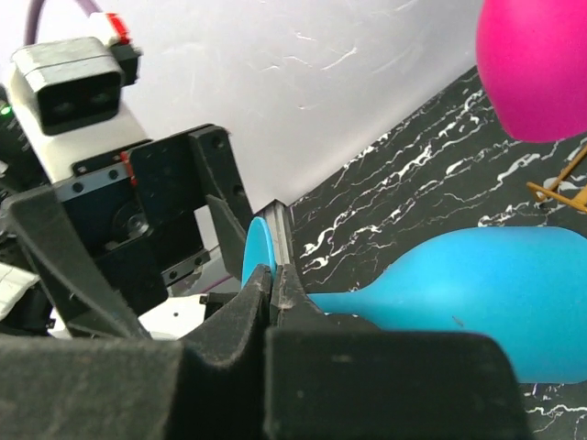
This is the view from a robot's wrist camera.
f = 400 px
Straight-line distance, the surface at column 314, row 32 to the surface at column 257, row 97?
0.130 m or so.

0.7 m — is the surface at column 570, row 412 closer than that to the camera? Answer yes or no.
yes

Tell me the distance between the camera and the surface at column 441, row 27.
The camera is 0.584 m from the surface at column 441, row 27.

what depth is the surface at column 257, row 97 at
About 0.630 m.

